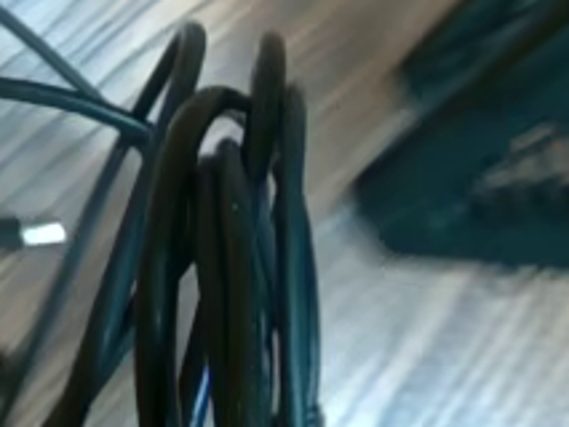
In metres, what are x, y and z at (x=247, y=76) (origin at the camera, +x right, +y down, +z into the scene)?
(-0.012, -0.044, 0.283)

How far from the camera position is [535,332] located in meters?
0.316

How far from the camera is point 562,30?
0.361ft

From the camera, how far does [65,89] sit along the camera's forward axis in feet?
0.876

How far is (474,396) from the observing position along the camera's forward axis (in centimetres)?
31.0

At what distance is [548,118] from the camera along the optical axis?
11.8cm

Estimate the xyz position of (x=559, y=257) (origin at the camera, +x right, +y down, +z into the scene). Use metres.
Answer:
(0.041, 0.007, 0.130)

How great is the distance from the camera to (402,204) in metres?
0.135

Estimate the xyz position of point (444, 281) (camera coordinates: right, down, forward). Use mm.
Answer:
(56, 24, 306)

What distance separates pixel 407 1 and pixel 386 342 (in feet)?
0.383

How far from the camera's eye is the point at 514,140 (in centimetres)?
12.7

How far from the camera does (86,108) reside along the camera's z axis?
0.882 feet

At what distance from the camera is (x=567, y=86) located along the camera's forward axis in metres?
0.114

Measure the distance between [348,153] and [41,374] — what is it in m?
0.123

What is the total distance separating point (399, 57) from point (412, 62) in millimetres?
132

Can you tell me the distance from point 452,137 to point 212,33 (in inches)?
6.63

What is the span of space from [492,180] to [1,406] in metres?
0.187

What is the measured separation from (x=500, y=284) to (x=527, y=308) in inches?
0.56
